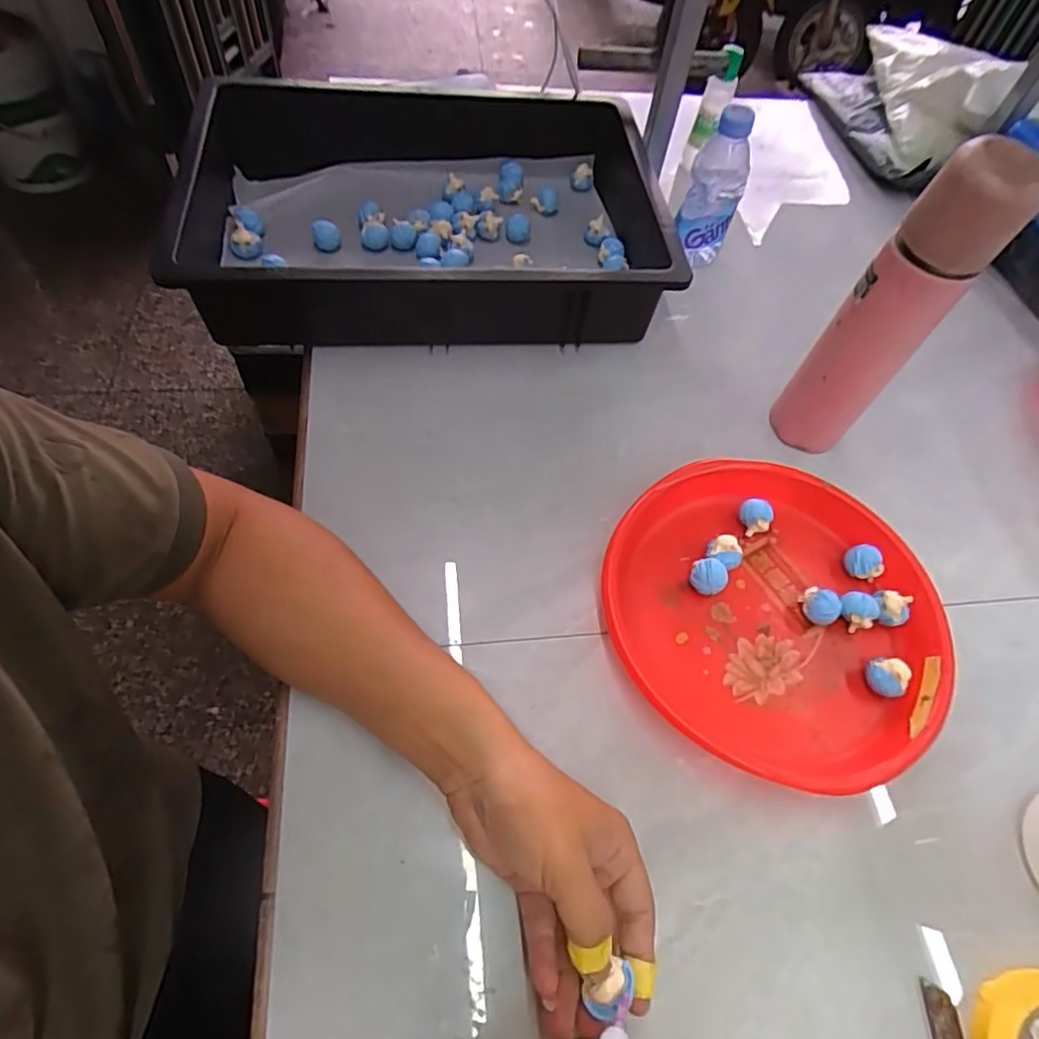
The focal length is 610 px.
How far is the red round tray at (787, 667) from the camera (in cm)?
46.7
